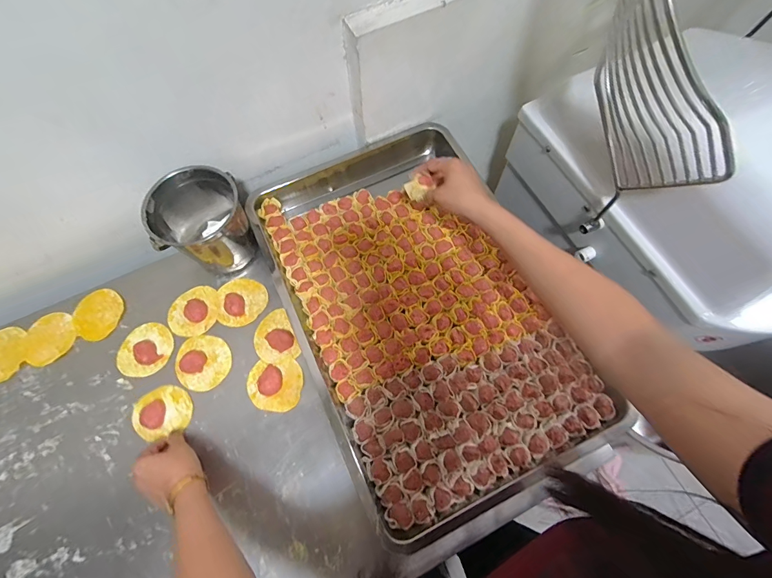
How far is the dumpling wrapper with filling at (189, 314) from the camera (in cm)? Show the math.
Endpoints: (194, 287), (194, 336)
Actual size ~ 8.1 cm
Size in the image = 336 - 287 = 49 px
Focal length ~ 370 px
Depth = focal length * actual size / size in the image = 370 * 8.1 / 49 = 61.2 cm
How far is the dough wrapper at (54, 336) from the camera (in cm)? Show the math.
Endpoints: (51, 313), (50, 363)
Actual size ~ 8.2 cm
Size in the image = sqrt((51 - 50)**2 + (363 - 313)**2) = 50 px
Depth = focal length * actual size / size in the image = 370 * 8.2 / 50 = 60.7 cm
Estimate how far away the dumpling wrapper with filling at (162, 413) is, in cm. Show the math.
Endpoints: (131, 424), (192, 400)
Actual size ~ 9.5 cm
Size in the image = sqrt((192 - 131)**2 + (424 - 400)**2) = 66 px
Depth = focal length * actual size / size in the image = 370 * 9.5 / 66 = 53.3 cm
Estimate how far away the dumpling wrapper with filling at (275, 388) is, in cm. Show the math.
Endpoints: (246, 385), (303, 385)
Actual size ~ 8.7 cm
Size in the image = 303 - 246 = 57 px
Depth = focal length * actual size / size in the image = 370 * 8.7 / 57 = 56.5 cm
